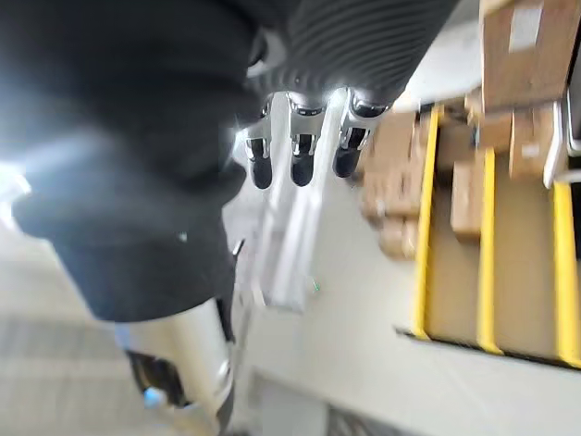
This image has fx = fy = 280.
Depth-wise, the surface at (x=358, y=114) exceeds the surface at (x=66, y=227) by 3.1 in.
The vector from the surface at (x=66, y=227) to the surface at (x=504, y=83) has a length of 54.8 in.
Looking through the camera, the surface at (x=183, y=195) is about 2.6 in away.
Along the camera's viewing axis, the surface at (x=107, y=52) is 1.6 in out.
The camera's distance to the surface at (x=79, y=255) comes out to 2.7 in.
The distance from the camera to the surface at (x=504, y=83) is 41.3 in.
The depth of the surface at (x=178, y=212) is 2.8 in.
